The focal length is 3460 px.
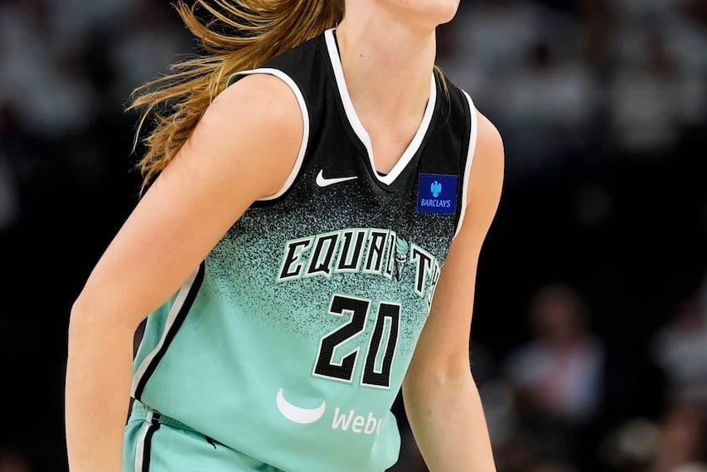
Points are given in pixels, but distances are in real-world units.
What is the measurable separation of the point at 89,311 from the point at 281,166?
0.58m

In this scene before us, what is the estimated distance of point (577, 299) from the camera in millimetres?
23520

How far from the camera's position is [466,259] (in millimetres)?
8162

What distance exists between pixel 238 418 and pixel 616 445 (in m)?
14.0

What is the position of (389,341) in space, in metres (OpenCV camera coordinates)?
(0.08, 0.23, 7.57)

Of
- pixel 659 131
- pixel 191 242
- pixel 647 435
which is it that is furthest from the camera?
pixel 659 131

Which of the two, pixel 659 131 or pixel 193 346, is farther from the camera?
pixel 659 131

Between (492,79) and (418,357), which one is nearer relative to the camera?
(418,357)

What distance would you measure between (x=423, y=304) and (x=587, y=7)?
66.2 ft

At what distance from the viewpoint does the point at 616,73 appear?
26908mm

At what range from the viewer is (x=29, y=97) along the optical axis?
91.0ft

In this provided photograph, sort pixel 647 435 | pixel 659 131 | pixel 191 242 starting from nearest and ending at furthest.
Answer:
pixel 191 242
pixel 647 435
pixel 659 131

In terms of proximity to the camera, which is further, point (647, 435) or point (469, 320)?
point (647, 435)

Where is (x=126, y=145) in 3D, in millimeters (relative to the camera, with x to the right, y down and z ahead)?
(-1691, -673, 25795)

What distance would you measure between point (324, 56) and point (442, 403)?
101 centimetres

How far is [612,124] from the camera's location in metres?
26.1

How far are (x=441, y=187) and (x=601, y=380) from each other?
14.9m

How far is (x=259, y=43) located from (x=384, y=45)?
73 centimetres

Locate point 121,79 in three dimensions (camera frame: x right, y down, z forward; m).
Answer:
(-1.89, -1.27, 28.16)

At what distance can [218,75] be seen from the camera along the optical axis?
7917 mm

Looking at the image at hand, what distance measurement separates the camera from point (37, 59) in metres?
28.1

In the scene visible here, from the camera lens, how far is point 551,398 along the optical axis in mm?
22412

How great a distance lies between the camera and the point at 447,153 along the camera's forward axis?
788 centimetres
